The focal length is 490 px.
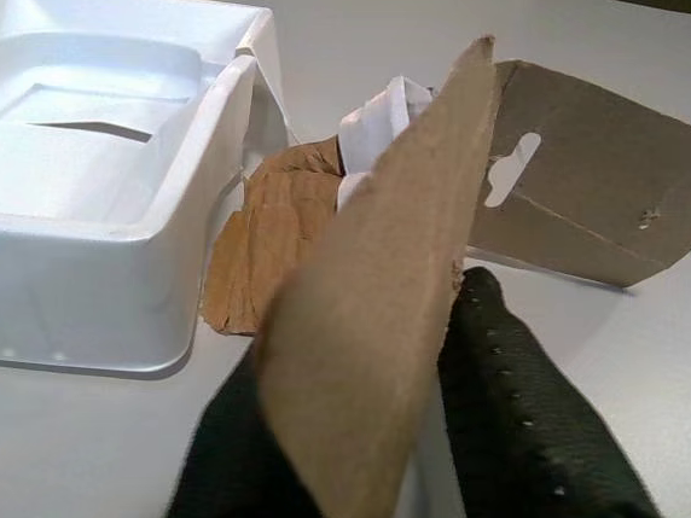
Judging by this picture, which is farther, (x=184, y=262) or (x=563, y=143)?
(x=563, y=143)

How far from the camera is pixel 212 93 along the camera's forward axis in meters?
0.13

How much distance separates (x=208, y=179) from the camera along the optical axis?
11.7cm

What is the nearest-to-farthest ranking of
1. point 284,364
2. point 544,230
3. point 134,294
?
point 284,364 → point 134,294 → point 544,230

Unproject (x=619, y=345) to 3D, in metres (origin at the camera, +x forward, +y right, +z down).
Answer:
(0.126, 0.071, 0.023)

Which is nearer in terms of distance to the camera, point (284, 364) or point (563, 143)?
point (284, 364)

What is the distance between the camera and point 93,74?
181 mm

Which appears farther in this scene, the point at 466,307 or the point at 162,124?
the point at 162,124

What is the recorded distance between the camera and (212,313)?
11.8cm

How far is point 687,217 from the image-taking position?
5.16 inches

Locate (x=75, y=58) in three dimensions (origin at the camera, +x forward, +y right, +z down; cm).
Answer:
(18.1, -10.0, -7.5)

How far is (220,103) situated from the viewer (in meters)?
0.13

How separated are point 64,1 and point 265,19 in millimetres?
74

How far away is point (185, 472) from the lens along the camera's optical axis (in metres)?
0.07

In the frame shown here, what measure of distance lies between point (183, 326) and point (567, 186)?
0.10 m

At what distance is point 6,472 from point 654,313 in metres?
0.16

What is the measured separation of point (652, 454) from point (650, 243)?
0.203ft

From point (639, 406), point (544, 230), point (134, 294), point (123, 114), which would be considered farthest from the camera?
point (123, 114)

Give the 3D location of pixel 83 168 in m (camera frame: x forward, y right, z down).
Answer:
(0.147, -0.078, -0.027)

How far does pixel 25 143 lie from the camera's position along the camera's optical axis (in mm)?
153

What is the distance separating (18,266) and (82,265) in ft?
0.04

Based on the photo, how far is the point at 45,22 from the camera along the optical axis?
0.18 meters

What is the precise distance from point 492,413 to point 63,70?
193mm
